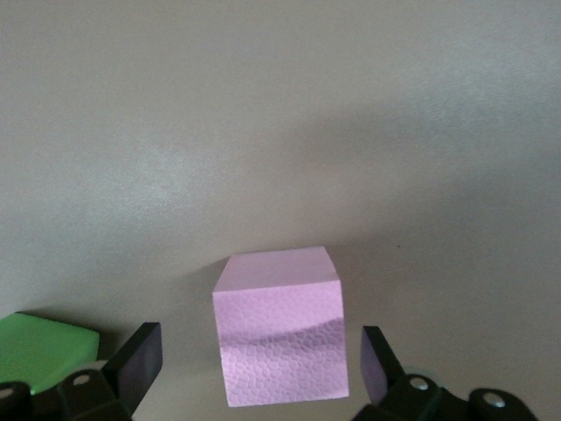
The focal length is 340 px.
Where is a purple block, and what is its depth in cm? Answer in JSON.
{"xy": [277, 300], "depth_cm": 15.5}
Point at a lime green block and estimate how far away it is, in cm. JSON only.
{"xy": [41, 350], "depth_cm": 19.6}
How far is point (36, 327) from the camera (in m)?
0.213
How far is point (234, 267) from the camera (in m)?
0.190
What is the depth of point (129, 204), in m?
0.213
